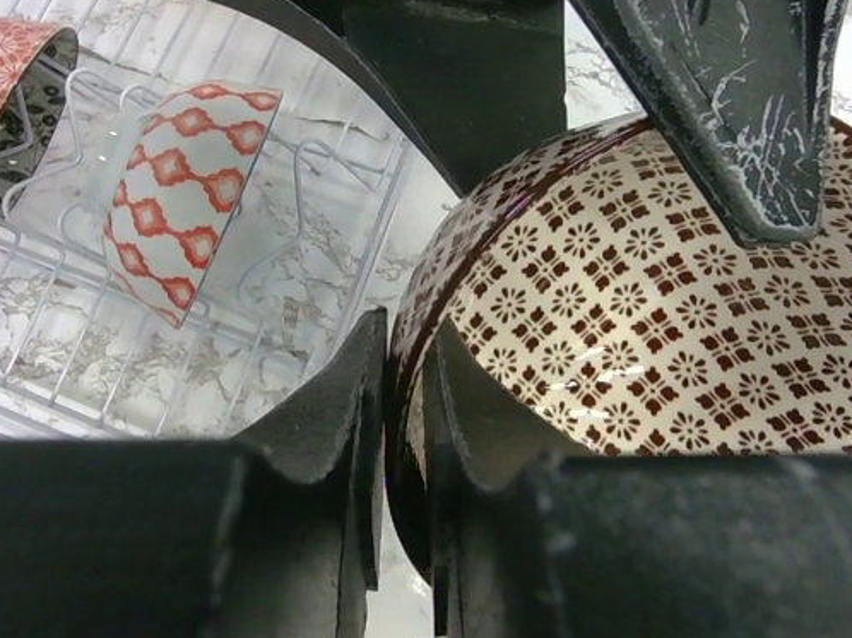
The rack at 5,336 would vanish from the frame earliest under a pan in which direction, right or left?
A: right
B: left
-> A
Would shoving the rack at 5,336 leftward bring it closer to the middle of the picture?
A: yes
B: no
-> B
